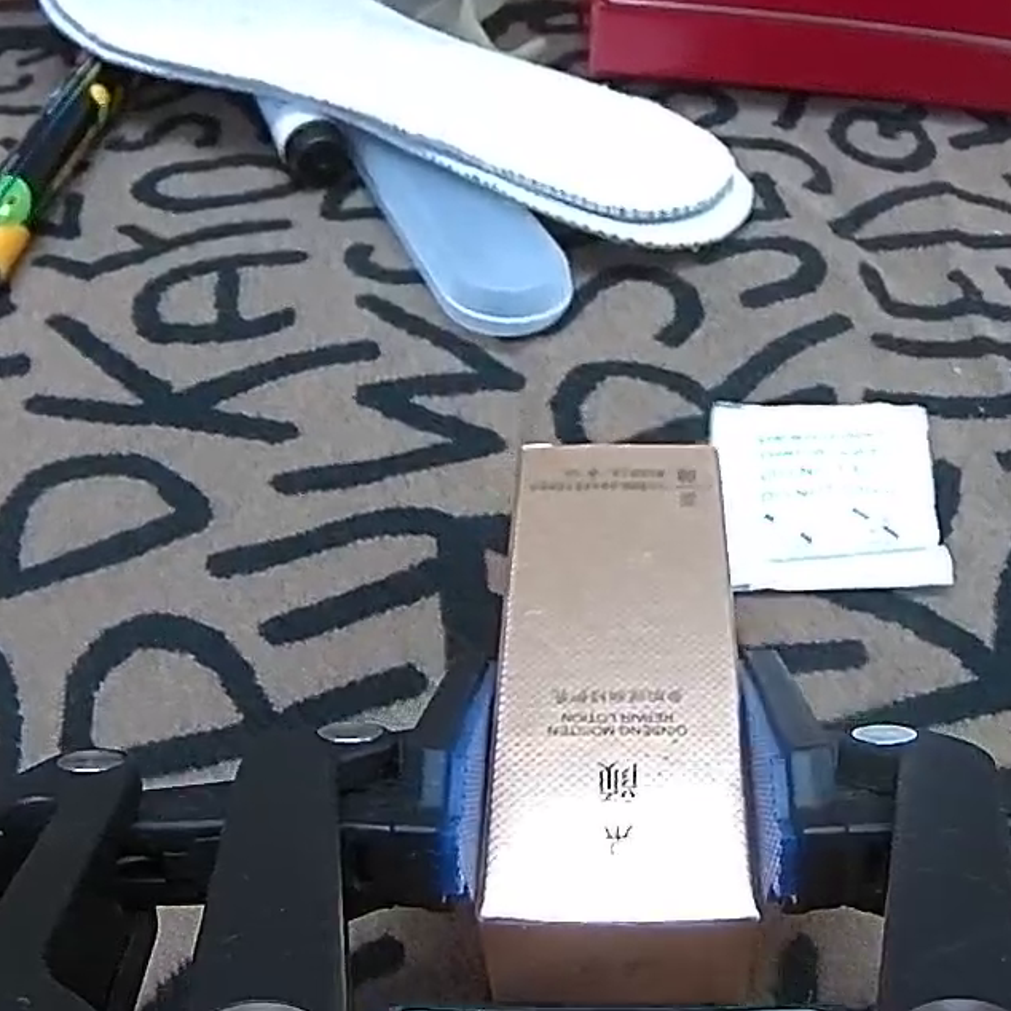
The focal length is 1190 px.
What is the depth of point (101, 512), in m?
0.196
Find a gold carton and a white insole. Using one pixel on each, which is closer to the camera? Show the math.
Gold carton: pixel (619, 876), depth ≈ 11.1 cm
White insole: pixel (176, 5), depth ≈ 30.7 cm
Compare the depths: 11.1 < 30.7
Closer: gold carton
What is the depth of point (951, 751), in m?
0.100
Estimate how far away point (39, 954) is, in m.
0.063
